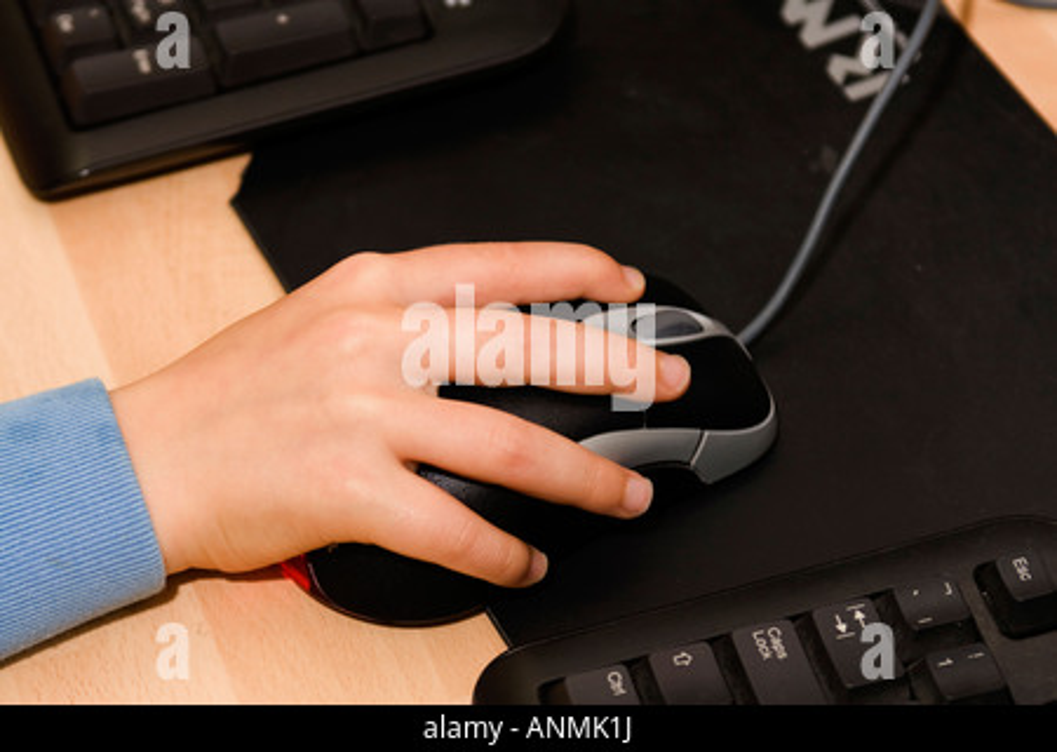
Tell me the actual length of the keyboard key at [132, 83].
37 millimetres.
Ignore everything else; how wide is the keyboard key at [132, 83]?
15 millimetres.
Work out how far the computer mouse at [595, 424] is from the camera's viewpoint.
434 millimetres.
